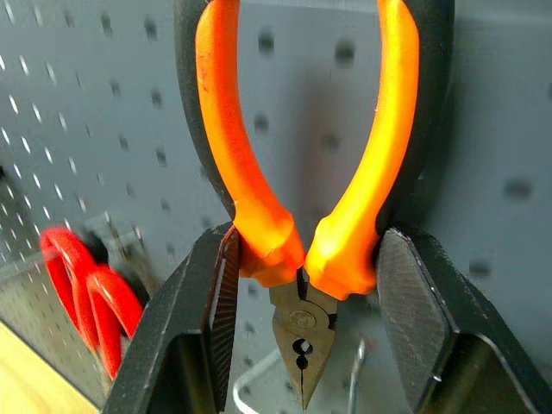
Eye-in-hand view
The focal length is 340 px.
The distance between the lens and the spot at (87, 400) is 0.323 m.
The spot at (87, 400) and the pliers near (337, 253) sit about 0.356 m from each other.
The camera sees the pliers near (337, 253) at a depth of 0.082 m.
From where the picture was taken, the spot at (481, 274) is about 0.091 m away.
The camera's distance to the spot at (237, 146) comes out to 0.078 m.
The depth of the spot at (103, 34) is 0.128 m.
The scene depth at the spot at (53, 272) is 0.189 m.
